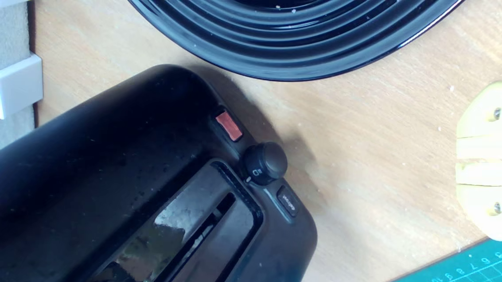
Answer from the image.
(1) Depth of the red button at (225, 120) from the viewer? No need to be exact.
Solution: Maybe 28 cm.
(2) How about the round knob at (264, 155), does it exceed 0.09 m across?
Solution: no
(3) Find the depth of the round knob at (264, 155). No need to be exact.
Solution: 27 cm from the camera.
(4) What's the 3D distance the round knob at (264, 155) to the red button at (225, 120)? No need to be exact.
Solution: Just about 5 cm.
